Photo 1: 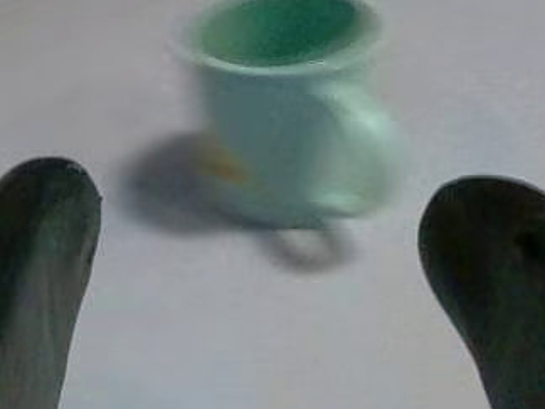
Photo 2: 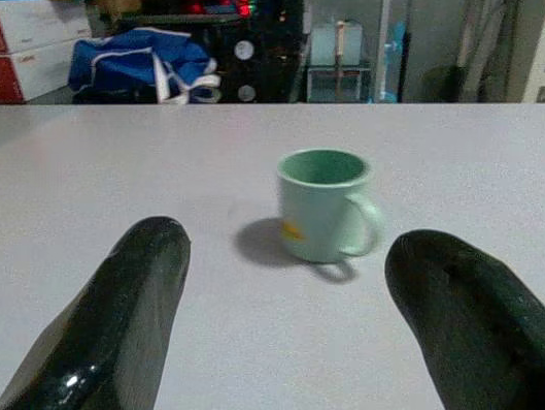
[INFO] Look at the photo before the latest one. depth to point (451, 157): 12.4 inches
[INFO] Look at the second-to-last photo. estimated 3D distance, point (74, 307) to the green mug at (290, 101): 6.5 inches
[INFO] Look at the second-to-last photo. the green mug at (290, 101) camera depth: 9.8 inches
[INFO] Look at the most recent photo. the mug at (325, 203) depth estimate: 13.1 inches
